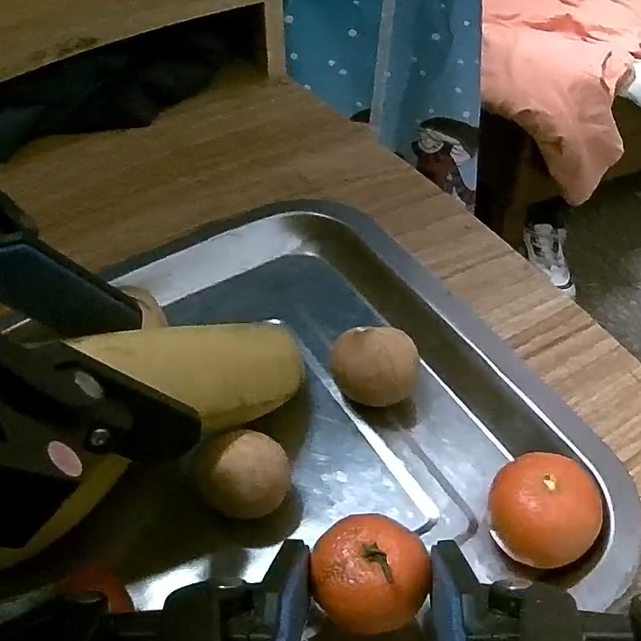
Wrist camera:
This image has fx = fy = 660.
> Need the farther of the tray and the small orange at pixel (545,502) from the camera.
The more distant is the tray.
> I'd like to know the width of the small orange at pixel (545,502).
I'd say 3.1 cm.
